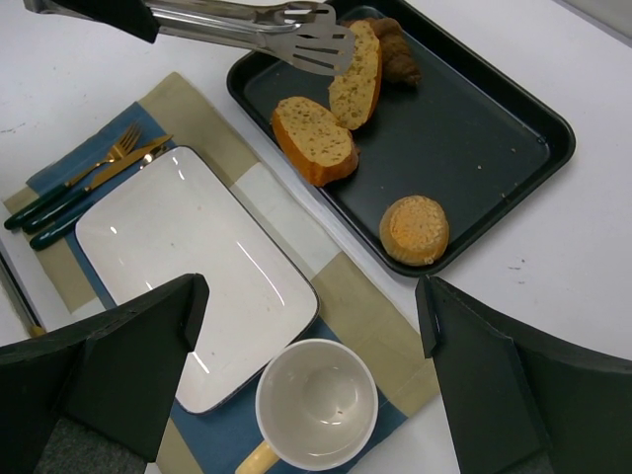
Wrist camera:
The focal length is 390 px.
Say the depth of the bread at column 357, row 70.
It's about 40.8 centimeters away.
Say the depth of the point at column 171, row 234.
It's about 40.6 centimeters away.
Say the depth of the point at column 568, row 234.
It's about 37.2 centimeters away.
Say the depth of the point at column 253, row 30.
It's about 32.3 centimeters away.
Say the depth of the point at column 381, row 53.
It's about 39.8 centimeters away.
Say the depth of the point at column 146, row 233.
It's about 40.8 centimeters away.
